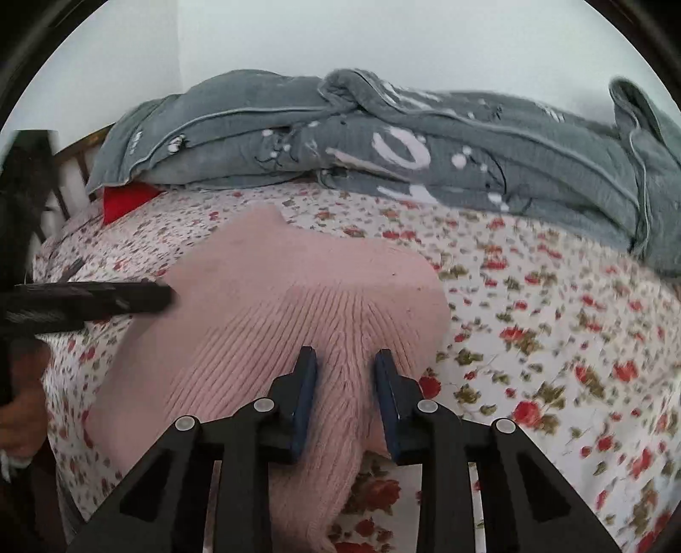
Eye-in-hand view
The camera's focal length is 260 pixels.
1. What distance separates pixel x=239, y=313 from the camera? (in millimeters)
Roughly 142 mm
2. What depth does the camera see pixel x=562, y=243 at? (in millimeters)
Roughly 276 mm
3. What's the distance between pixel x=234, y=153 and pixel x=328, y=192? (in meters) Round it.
Roughly 0.23 m
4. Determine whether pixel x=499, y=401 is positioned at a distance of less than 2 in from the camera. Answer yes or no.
No
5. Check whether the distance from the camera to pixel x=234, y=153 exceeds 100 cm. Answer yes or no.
No
